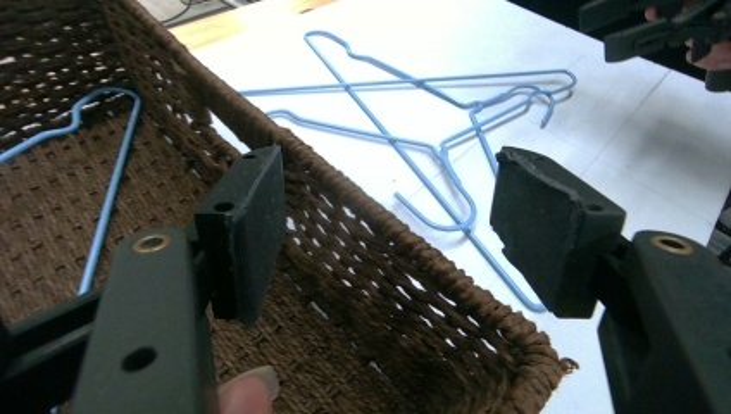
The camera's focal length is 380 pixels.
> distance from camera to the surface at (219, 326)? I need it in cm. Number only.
22.6
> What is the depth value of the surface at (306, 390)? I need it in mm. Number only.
209
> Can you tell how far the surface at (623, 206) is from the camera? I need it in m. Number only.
0.328
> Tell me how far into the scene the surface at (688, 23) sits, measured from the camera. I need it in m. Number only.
0.285
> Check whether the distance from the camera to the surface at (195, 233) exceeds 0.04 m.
yes
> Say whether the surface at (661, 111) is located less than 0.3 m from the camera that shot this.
no
